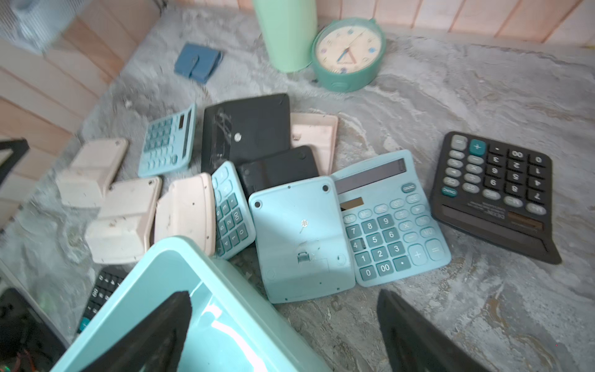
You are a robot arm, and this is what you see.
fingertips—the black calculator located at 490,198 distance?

11.9 in

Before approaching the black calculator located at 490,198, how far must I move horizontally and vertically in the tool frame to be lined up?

9.9 in right, 1.6 in down

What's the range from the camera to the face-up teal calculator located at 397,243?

10.6 in

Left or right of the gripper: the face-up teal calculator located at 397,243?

right

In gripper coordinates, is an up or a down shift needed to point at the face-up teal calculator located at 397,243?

down

